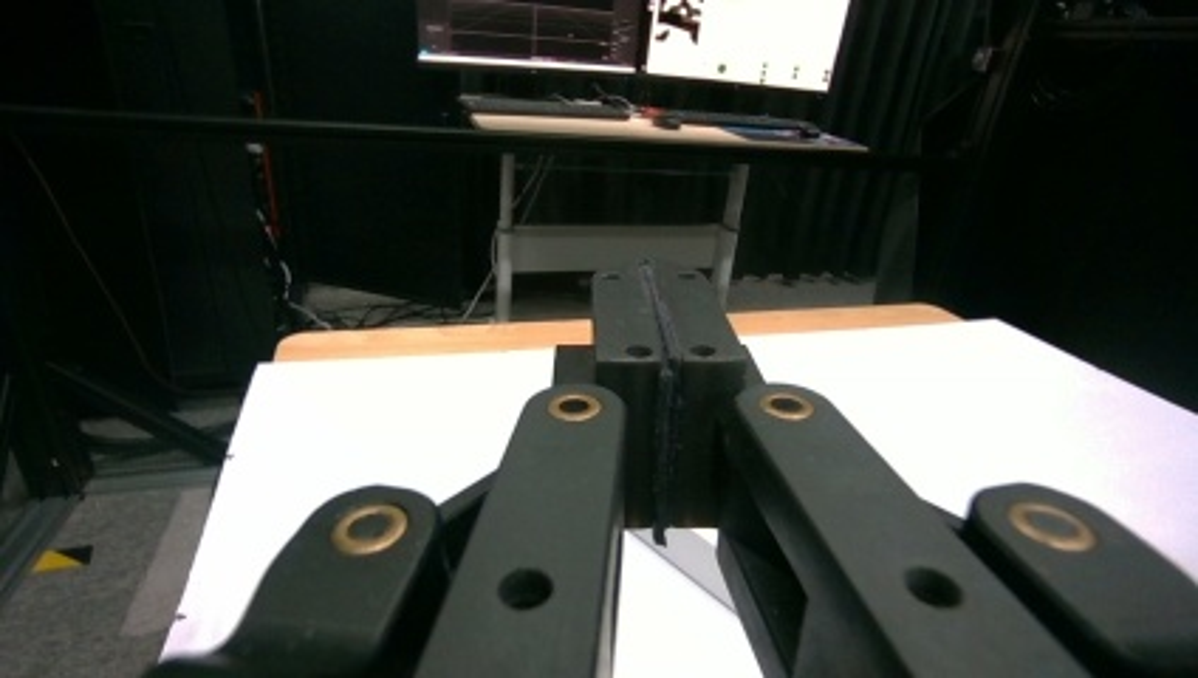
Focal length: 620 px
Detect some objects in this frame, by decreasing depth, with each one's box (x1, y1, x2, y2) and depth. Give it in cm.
1. black curtain: [232, 0, 483, 305], 215.9 cm
2. white desk: [472, 113, 865, 322], 207.6 cm
3. computer monitor: [644, 0, 850, 90], 191.5 cm
4. black keyboard: [653, 110, 822, 138], 176.4 cm
5. black keyboard: [458, 96, 630, 119], 158.3 cm
6. black curtain: [918, 0, 1198, 410], 133.3 cm
7. black curtain: [0, 0, 277, 398], 130.7 cm
8. white desk: [164, 322, 1198, 675], 53.9 cm

